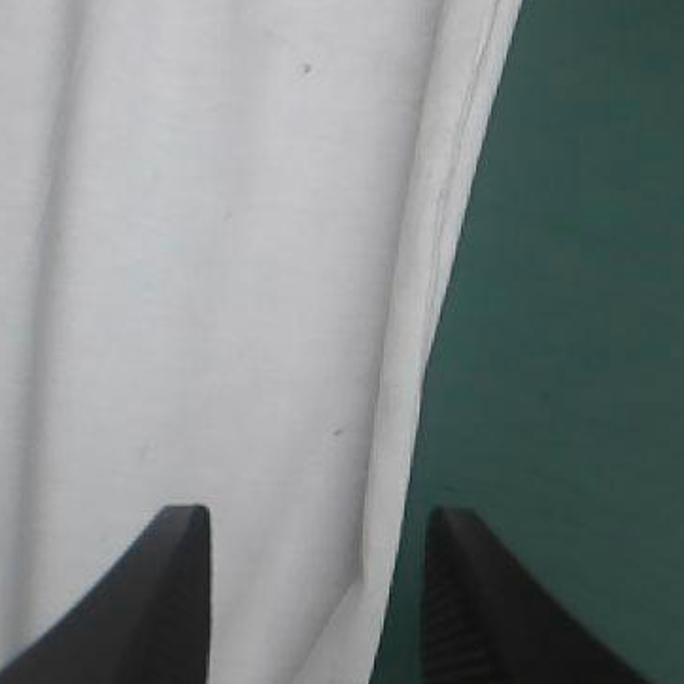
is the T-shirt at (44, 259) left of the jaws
yes

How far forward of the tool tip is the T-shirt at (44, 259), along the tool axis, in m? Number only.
0.161

